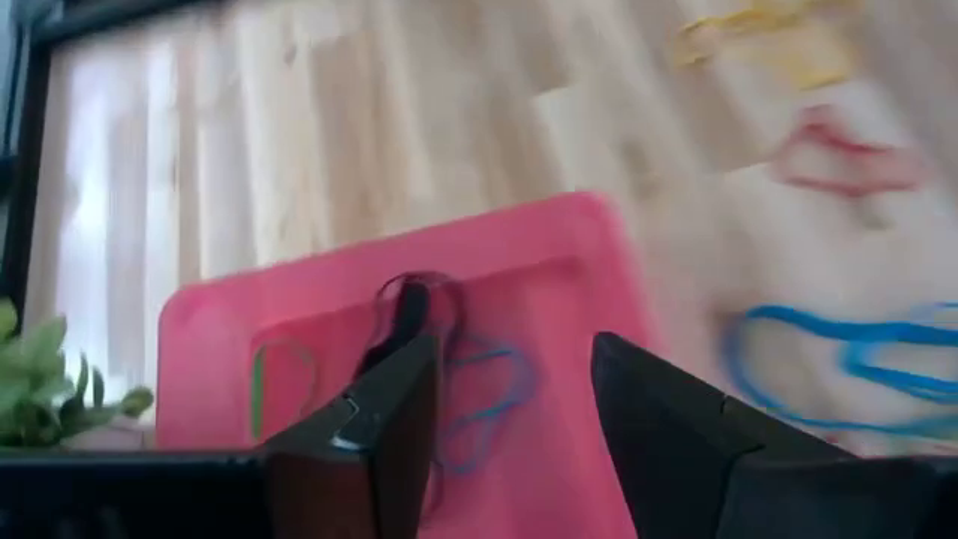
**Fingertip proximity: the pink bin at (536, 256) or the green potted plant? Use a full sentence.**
When the pink bin and the green potted plant are compared by distance to the fingertips, the closer is the pink bin.

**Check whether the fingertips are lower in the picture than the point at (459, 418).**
No.

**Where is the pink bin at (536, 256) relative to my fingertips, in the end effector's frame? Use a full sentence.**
Move 2.3 cm to the right, 3.9 cm down and 19.5 cm forward.

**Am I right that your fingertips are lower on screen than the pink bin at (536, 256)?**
Yes.

